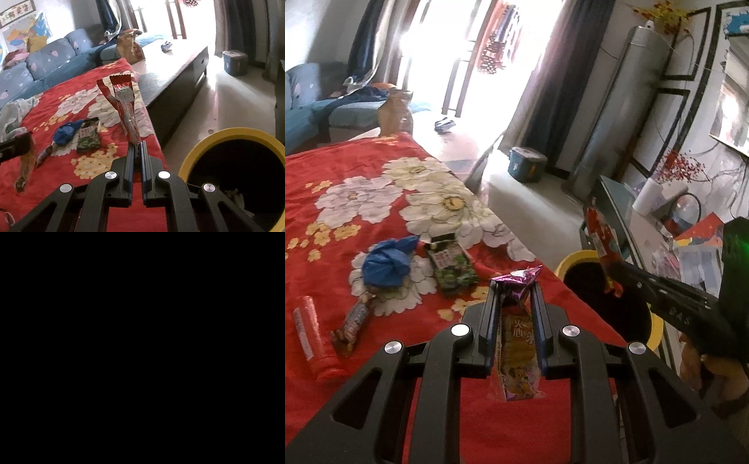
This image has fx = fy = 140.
From the camera, how far is the blue bucket at (234, 62)? [m] Answer in a sentence.
Answer:
The z-distance from the camera to the blue bucket at (234, 62) is 1.314 m.
Let me check the distance from the red wrapper at (126, 105) to the bin at (240, 133). [m] Answer in a sentence.
Answer:
Measured in 3D, the distance from the red wrapper at (126, 105) to the bin at (240, 133) is 0.286 m.
Give the 3D distance separating the blue sofa at (42, 65) and the dark low table at (172, 81). [m] Answer in a sentence.
Answer:
Taking depth into account, the blue sofa at (42, 65) and the dark low table at (172, 81) are 2.427 m apart.
How far off is the bin at (240, 133) from whoever took this picture? [m] Answer in a sentence.
Answer:
From the viewpoint of this photo, the bin at (240, 133) is 0.274 m away.
Has the red wrapper at (126, 105) got more than 0.31 m of space between it and the camera? (Y/N)
Answer:
N
depth from camera for the blue sofa at (42, 65)
[m] Answer in a sentence.
Answer:
The blue sofa at (42, 65) lies at roughly 2.000 m from the camera.
Checking: how far is the surface at (206, 78) from the blue bucket at (234, 62)? [m] Answer in a sentence.
Answer:
Measured point to point, the surface at (206, 78) and the blue bucket at (234, 62) are 0.398 m apart.
Need depth of the surface at (182, 186) from the camera. [m] Tell me briefly.
Answer:
The surface at (182, 186) is at a depth of 0.070 m.
